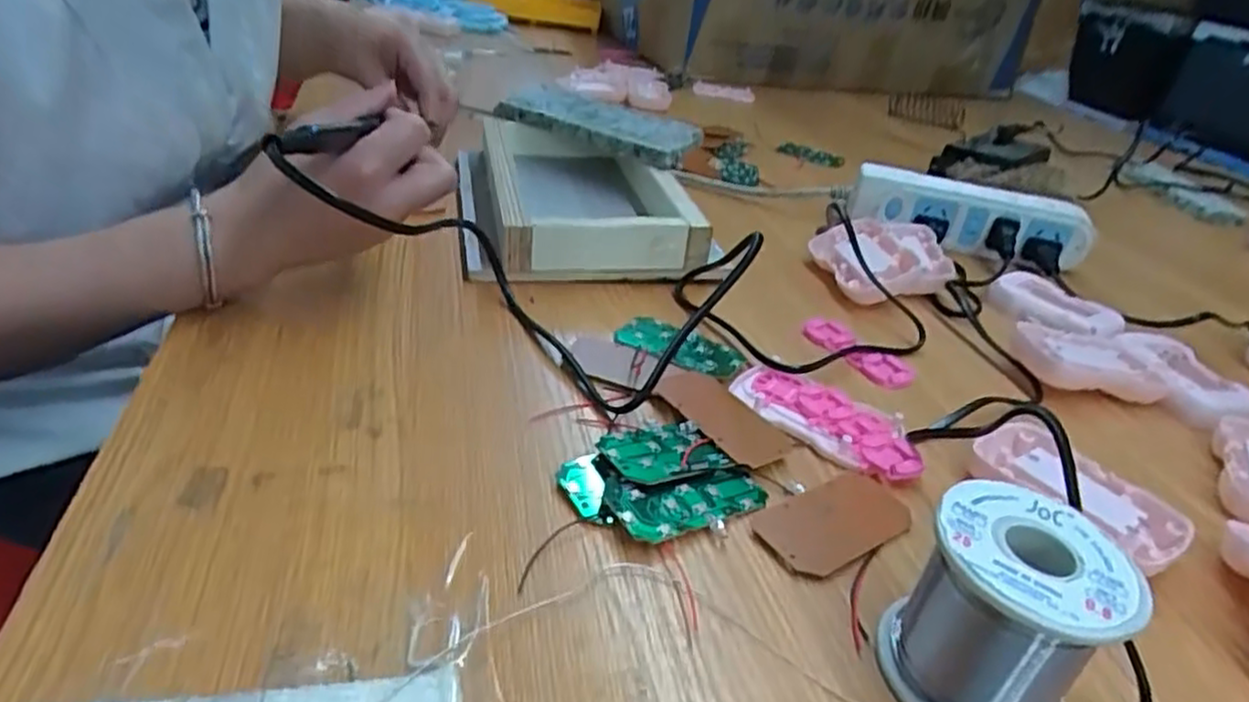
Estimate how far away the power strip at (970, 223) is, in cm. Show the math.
Edge pixels: (850, 193), (1093, 243)
Actual span ≈ 21.0 cm
Span in pixels = √((1093 − 850)² + (243 − 193)²) = 248 px
Focal length ≈ 730 px
Distance from the camera = focal length × actual span ÷ span in pixels = 730 × 21.0 ÷ 248 = 61.8 cm
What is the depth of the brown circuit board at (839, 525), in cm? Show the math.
Edge pixels: (775, 555), (895, 496)
Actual span ≈ 5.8 cm
Span in pixels = √((895 − 775)² + (555 − 496)²) = 134 px
Distance from the camera = focal length × actual span ÷ span in pixels = 730 × 5.8 ÷ 134 = 31.6 cm
